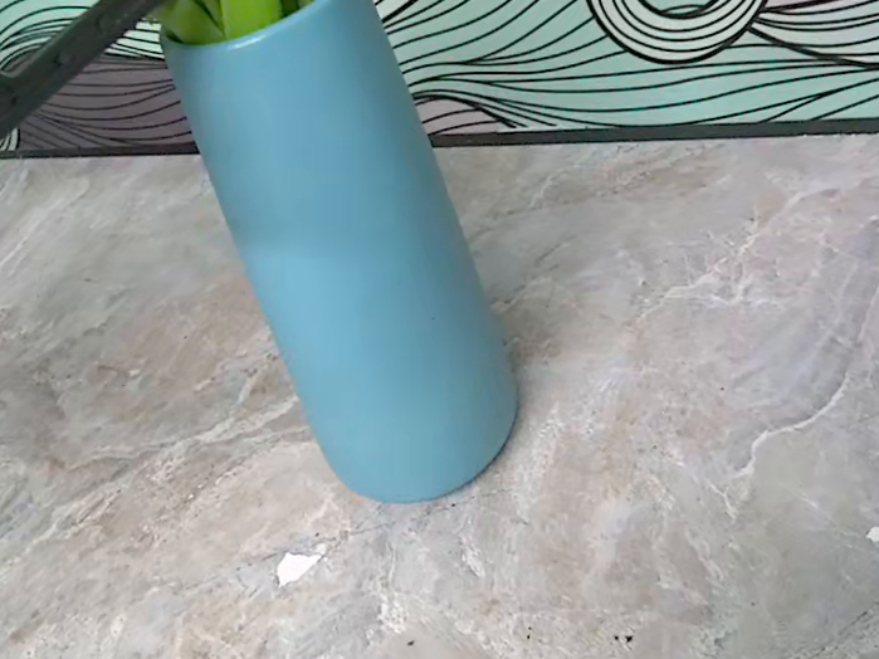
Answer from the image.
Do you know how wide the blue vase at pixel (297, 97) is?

Roughly 3.3 inches.

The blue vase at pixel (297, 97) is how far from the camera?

Roughly 10.8 inches.

